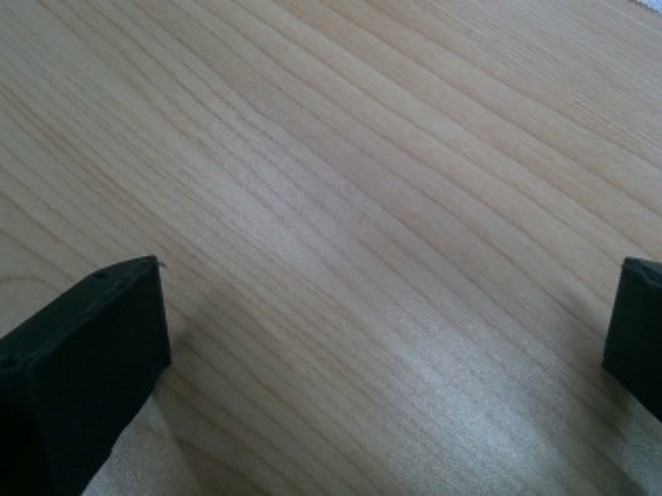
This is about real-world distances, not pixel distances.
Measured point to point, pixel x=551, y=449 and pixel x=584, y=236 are 5.1 centimeters apart.
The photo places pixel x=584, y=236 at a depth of 10.8 centimeters.
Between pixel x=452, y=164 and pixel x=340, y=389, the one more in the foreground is pixel x=340, y=389.
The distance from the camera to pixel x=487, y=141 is 12.1 centimeters.
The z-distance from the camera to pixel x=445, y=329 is 9.9 centimeters.
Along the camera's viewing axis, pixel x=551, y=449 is 8.8 centimeters out.
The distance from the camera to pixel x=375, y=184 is 11.6 centimeters.
